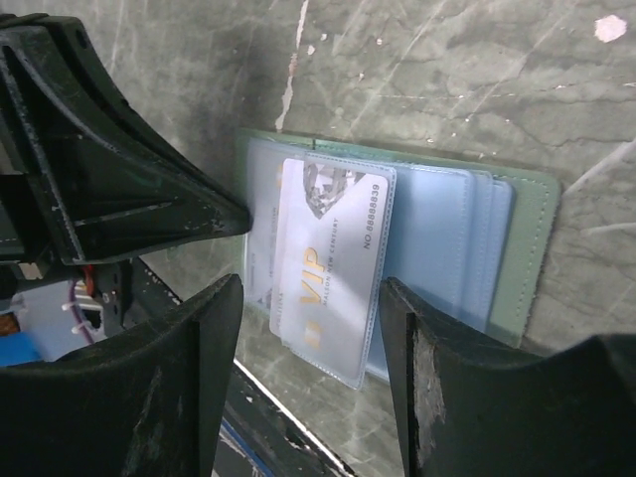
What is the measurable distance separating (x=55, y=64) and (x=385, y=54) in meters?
0.126

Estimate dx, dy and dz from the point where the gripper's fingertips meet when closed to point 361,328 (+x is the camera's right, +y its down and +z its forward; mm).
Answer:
(17, 20, 8)

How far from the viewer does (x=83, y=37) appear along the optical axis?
0.563ft

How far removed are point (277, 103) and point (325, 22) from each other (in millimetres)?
44

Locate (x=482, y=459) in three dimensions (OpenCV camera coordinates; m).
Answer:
(0.025, 0.035, 0.061)

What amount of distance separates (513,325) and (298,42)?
0.150 m

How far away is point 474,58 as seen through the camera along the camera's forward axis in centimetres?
13.2

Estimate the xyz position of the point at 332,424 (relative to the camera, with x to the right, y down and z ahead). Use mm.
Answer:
(4, 105, 216)

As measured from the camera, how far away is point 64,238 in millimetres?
174

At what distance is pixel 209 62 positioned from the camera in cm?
22.1

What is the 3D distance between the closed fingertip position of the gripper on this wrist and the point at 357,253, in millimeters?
19

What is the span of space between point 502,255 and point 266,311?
13.0 cm

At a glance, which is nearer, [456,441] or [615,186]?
[456,441]

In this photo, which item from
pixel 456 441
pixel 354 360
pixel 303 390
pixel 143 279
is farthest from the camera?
pixel 143 279

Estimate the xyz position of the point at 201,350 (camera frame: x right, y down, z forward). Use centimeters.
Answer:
(-3.2, 2.9, 10.0)

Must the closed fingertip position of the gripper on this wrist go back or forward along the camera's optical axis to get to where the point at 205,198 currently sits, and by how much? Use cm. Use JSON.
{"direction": "forward", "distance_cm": 4.4}

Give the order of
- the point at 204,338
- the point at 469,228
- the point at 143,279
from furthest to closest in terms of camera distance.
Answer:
the point at 143,279, the point at 469,228, the point at 204,338

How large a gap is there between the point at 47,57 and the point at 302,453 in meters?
0.238

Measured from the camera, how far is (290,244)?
0.177 metres

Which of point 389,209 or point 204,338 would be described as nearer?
point 204,338

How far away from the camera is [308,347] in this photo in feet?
0.583

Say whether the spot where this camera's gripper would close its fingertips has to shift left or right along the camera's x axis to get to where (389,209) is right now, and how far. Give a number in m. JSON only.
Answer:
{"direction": "right", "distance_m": 0.026}

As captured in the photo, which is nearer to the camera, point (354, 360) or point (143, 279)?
point (354, 360)

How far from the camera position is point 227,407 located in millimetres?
284

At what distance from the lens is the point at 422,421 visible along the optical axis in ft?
0.281

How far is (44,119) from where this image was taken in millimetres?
151

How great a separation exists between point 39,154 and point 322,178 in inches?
4.42
